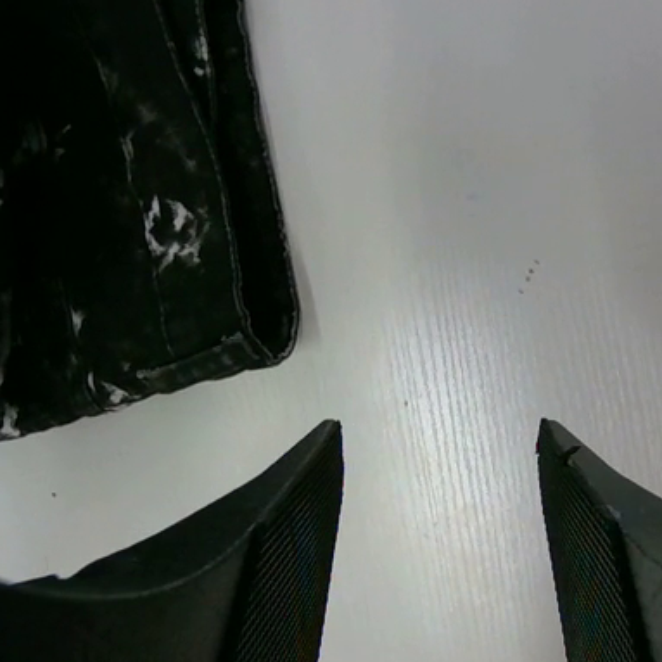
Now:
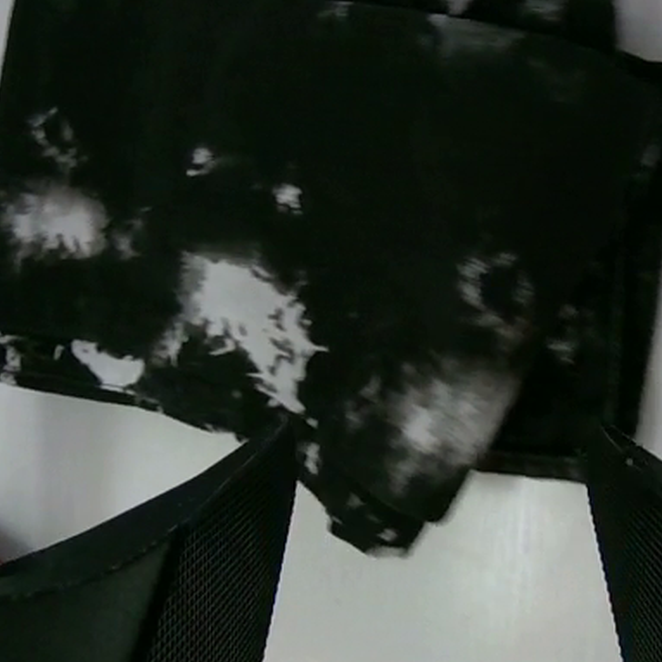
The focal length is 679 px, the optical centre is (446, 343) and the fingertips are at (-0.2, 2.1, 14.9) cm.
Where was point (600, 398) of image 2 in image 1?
[228, 284]
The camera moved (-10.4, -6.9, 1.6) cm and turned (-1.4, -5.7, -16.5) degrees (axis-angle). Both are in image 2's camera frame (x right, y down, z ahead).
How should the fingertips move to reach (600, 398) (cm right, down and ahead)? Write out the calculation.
Same point in image 1: (228, 284)
Lens distortion: small
Corrected for the turn = (228, 284) rotated by (1.4, 5.7, 16.5) degrees = (326, 220)
Parallax in x = 326 - 600 = -274 px
Pixels from centre = 326 - 446 = -120 px
Depth = (focal length * move right - pixels from centre * move ahead) / parallax = (679 * (-10.4) - (-120) * 1.6) / (-274) = (-7061.6 - (-192)) / (-274) = -6869.6 / (-274) = 25.1 cm
Right of the camera = (x - centre x) * depth / focal length = (600 - 446) * 25.1 / 679 = 5.7 cm
Down from the camera = (y - centre y) * depth / focal length = (398 - 343) * 25.1 / 679 = 2.0 cm
Offset = (right, down, depth) - fingertips = (5.7, 2.0, 25.1) - (-0.2, 2.1, 14.9) = (5.9, -0.1, 10.2) cm
Between the fingers? no
